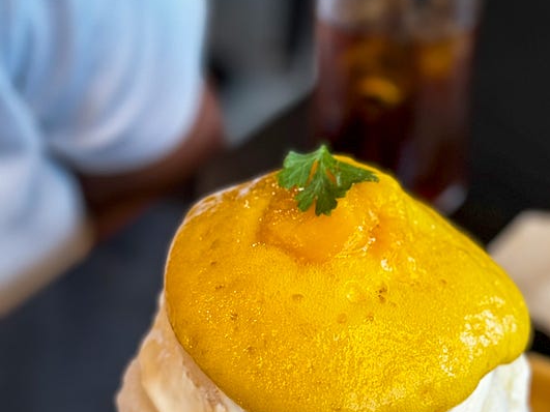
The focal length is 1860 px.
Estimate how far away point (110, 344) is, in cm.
89.5
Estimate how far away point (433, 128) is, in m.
0.949
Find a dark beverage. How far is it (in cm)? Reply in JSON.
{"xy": [398, 77], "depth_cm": 92.1}
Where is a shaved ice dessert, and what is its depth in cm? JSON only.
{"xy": [330, 376], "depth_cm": 62.8}
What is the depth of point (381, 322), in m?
0.637
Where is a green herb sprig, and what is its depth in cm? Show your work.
Position in the image: (319, 178)
Edges: (277, 177), (374, 177)
Size in pixels = 374 − 277 = 97 px
Physical size ≈ 3.4 cm
Depth = focal length × physical size / size in pixels = 1860 × 3.4 / 97 = 65.2 cm
